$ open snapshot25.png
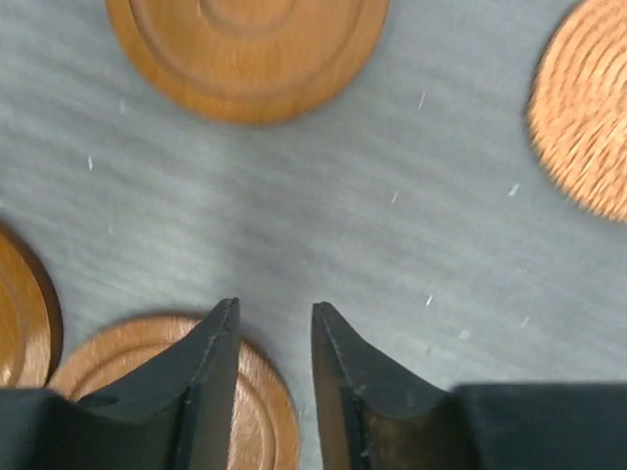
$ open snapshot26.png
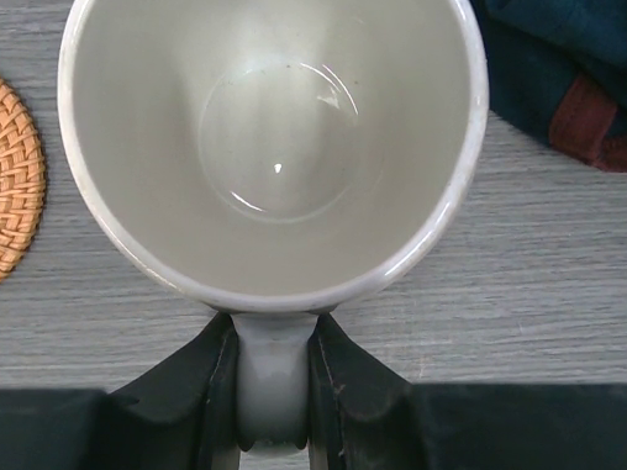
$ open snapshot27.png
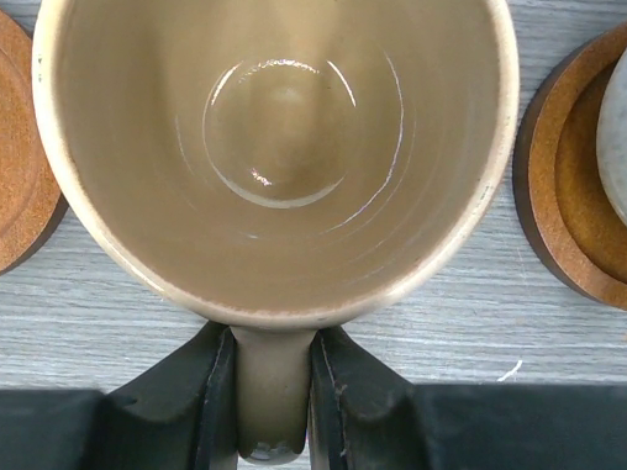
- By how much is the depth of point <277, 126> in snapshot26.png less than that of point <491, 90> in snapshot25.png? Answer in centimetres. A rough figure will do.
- 5 centimetres
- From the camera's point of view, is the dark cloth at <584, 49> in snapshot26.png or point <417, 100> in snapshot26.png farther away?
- the dark cloth at <584, 49> in snapshot26.png
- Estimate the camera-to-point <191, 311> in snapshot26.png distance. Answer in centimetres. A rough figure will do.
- 18 centimetres
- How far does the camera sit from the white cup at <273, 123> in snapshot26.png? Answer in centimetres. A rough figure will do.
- 16 centimetres
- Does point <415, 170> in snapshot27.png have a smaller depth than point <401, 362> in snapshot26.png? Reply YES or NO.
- YES
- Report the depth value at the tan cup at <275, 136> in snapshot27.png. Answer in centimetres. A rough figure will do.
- 15 centimetres
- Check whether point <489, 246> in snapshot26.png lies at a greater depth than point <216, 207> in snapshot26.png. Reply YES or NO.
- YES
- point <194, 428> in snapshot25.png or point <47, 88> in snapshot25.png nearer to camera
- point <194, 428> in snapshot25.png
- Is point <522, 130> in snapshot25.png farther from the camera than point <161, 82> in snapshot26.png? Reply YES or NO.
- YES
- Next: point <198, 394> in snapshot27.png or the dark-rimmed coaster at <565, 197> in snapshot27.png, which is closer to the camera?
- point <198, 394> in snapshot27.png
